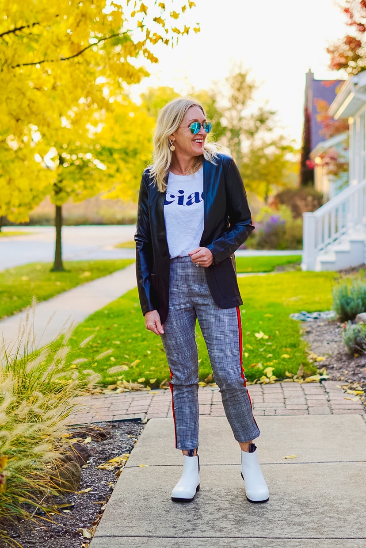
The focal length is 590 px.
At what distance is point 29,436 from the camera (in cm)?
286

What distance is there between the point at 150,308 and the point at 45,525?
1.13 m

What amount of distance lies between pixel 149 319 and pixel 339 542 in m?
1.27

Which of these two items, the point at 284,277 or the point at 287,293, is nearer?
the point at 287,293

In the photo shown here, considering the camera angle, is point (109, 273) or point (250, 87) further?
point (250, 87)

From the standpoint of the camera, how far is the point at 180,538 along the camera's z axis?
258 centimetres

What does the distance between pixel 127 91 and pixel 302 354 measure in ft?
40.1

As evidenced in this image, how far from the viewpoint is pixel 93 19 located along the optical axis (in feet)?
14.0

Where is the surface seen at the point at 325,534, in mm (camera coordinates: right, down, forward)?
(606, 1108, 2535)

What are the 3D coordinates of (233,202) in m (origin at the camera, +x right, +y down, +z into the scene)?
(0.24, -0.34, 2.87)

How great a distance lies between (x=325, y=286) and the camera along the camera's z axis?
1011 centimetres

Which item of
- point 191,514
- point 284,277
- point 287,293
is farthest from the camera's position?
point 284,277

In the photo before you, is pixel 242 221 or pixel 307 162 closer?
pixel 242 221

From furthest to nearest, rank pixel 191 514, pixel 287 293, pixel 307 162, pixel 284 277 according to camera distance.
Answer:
pixel 307 162 → pixel 284 277 → pixel 287 293 → pixel 191 514

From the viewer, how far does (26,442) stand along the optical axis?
2.84 m

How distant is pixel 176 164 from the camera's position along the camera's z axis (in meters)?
2.97

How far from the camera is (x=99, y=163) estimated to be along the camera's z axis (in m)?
13.6

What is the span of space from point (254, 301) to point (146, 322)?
6.14m

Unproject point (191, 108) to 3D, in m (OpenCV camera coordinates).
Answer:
(0.04, -0.80, 2.86)

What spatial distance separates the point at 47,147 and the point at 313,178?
26.5m

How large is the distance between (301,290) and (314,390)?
5.33 metres

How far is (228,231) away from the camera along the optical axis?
2898mm

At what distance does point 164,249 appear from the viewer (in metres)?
2.87
